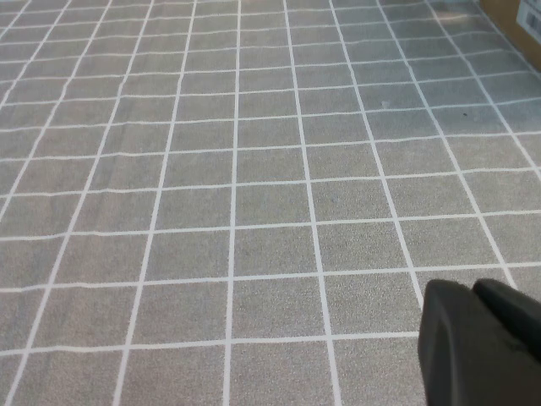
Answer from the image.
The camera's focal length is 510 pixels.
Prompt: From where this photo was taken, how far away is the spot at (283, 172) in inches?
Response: 13.5

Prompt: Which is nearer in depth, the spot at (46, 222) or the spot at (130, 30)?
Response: spot at (46, 222)

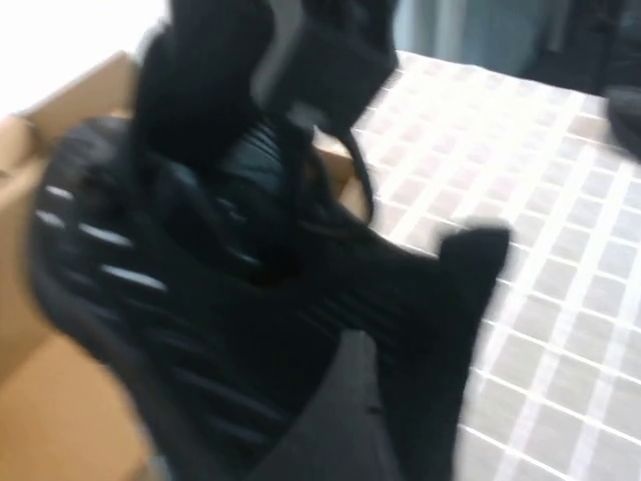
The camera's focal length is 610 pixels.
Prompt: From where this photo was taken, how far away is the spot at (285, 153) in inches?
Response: 7.6

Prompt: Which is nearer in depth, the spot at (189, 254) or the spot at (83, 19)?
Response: spot at (189, 254)

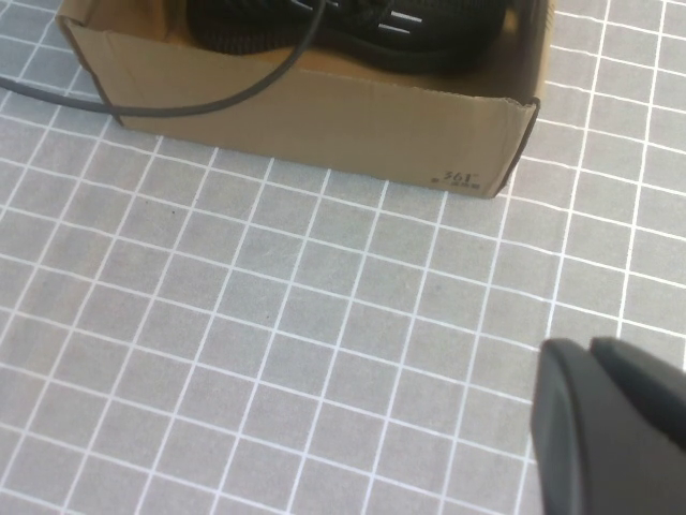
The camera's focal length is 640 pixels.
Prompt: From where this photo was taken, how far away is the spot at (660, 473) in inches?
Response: 2.4

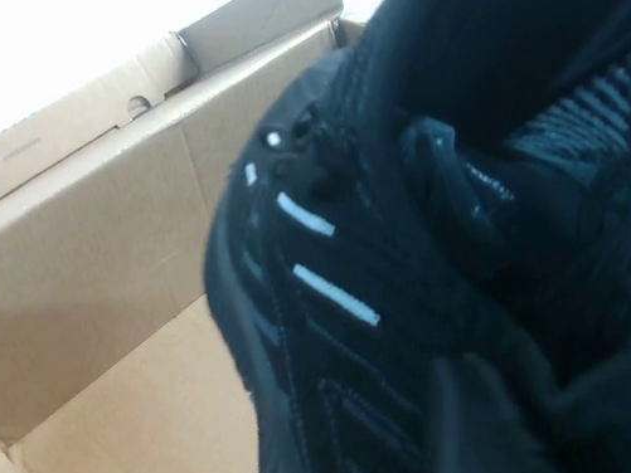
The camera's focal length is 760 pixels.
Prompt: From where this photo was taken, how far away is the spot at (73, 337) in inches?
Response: 16.2

